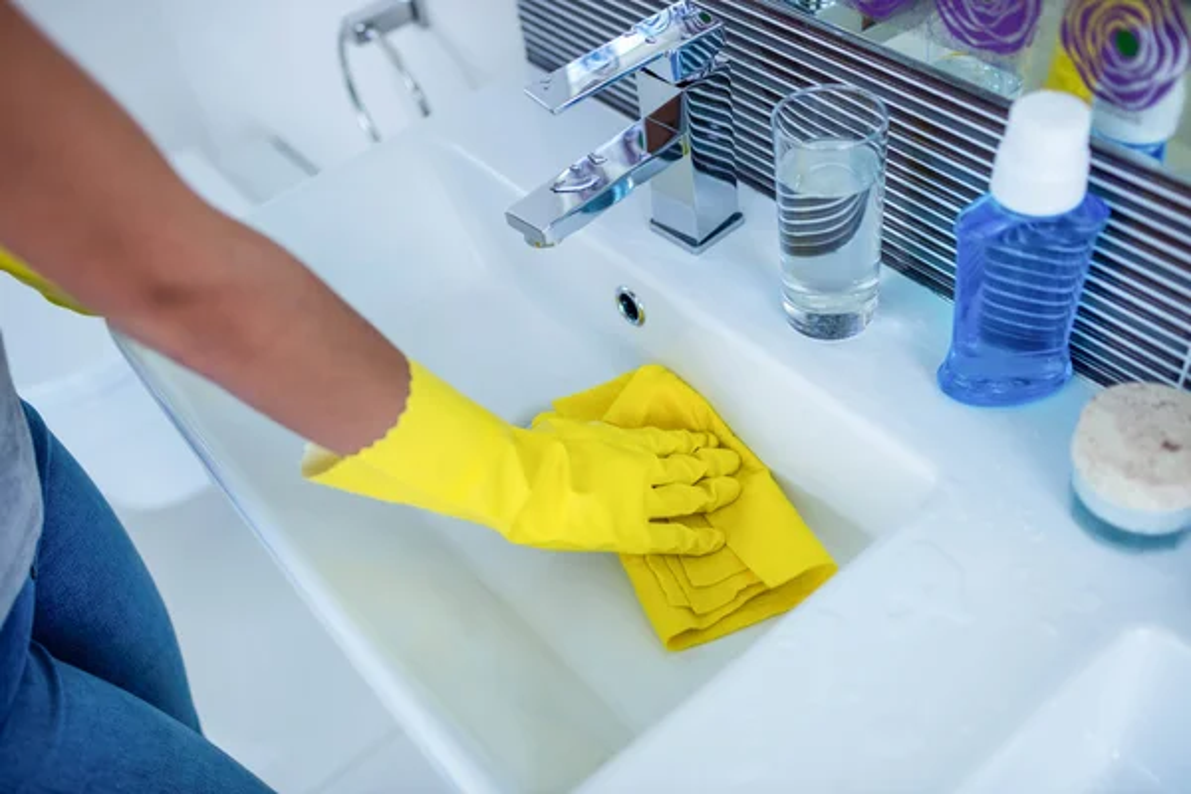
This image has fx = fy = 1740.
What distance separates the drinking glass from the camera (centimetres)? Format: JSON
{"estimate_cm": 97.9}
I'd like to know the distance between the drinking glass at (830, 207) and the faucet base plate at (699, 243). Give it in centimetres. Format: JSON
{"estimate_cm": 12.3}
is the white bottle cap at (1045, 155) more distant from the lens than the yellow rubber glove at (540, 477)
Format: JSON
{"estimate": false}
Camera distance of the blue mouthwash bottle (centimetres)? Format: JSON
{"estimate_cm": 90.1}
